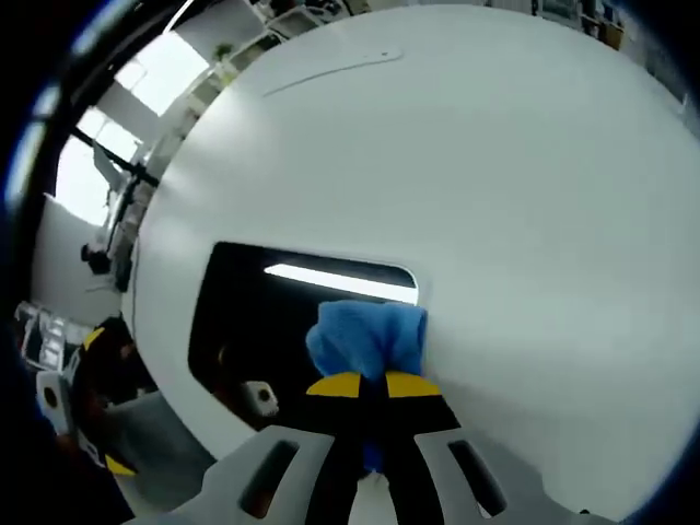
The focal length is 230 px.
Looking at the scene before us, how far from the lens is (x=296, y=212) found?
198mm

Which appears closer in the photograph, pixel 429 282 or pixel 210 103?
pixel 429 282

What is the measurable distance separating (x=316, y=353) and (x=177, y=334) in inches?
9.84

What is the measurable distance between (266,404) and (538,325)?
0.203 m

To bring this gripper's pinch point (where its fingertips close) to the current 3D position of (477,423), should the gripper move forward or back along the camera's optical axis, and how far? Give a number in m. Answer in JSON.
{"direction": "back", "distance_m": 0.023}

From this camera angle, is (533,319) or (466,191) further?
(466,191)

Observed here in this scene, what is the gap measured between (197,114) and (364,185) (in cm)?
515.1

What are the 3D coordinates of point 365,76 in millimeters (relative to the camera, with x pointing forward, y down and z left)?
(240, -269, -3)

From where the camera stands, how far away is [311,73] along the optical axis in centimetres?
30.4

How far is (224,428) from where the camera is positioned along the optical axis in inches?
6.43

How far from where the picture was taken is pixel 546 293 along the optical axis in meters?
0.112

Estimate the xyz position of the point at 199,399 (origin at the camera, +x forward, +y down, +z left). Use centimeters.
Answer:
(18.5, 15.2, 19.0)

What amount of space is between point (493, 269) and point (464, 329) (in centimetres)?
4.2

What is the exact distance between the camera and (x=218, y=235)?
0.237 m

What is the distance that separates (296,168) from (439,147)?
141 mm

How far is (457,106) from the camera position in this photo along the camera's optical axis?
17.4 cm

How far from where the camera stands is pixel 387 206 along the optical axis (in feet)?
0.548

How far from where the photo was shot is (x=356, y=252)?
16.5cm

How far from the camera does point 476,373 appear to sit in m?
0.116

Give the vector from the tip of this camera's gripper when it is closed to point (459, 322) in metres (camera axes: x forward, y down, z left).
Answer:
(0.001, -0.023, -0.047)

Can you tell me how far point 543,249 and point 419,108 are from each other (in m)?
0.175

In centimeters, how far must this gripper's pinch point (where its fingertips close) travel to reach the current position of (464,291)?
6.5

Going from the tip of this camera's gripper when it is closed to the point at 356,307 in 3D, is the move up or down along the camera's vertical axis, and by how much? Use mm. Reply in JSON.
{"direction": "up", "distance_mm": 35}

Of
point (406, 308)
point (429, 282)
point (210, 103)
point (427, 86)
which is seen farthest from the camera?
point (210, 103)

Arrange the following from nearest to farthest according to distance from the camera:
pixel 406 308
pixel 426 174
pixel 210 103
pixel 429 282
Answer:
1. pixel 406 308
2. pixel 429 282
3. pixel 426 174
4. pixel 210 103

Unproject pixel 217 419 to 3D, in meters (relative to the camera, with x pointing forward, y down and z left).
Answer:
(0.169, 0.161, 0.156)
